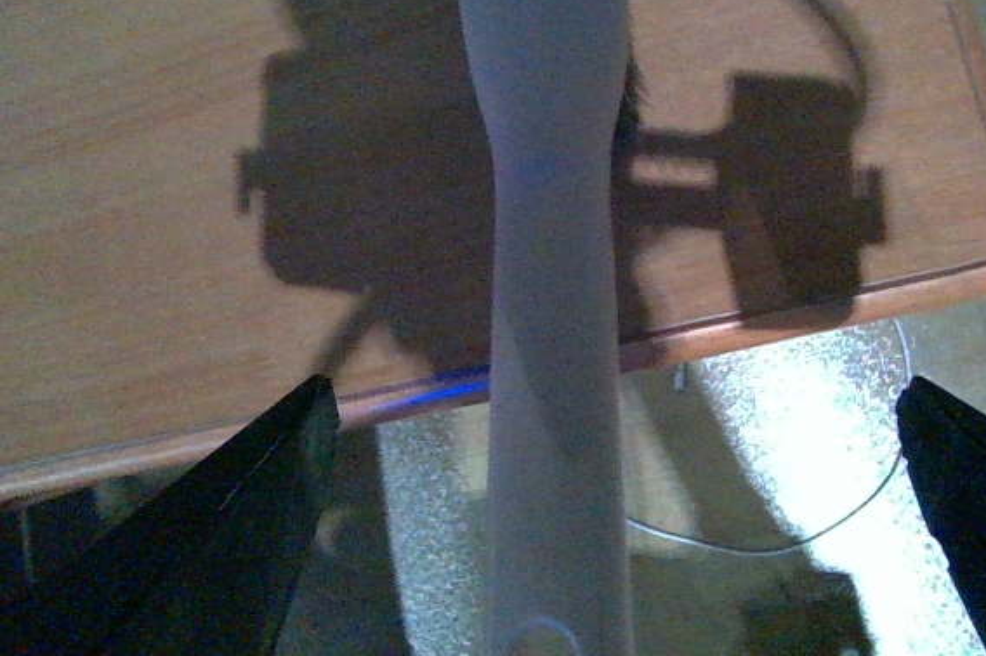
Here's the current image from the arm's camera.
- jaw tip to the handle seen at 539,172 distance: 6 centimetres
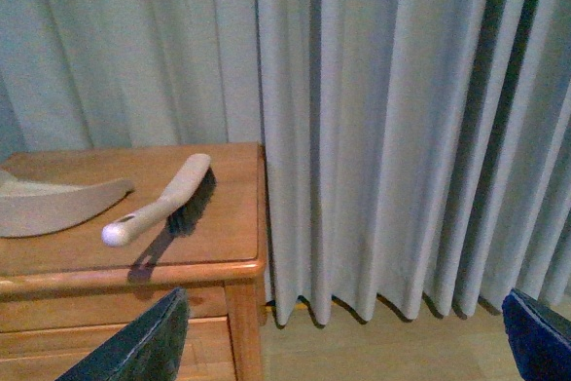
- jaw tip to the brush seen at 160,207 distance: 38 centimetres
